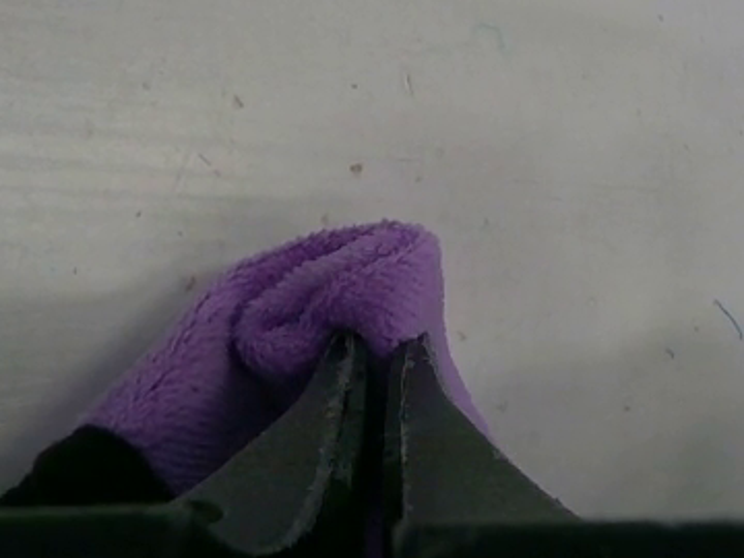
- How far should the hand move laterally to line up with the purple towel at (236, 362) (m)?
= left: 0.027
